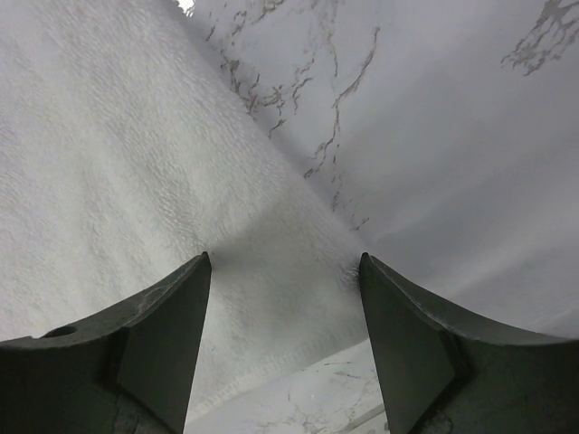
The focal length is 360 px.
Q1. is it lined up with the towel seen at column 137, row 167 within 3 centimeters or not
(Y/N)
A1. N

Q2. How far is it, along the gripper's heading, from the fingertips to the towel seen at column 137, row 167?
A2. 3.2 centimeters

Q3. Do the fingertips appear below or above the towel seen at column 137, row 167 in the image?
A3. below

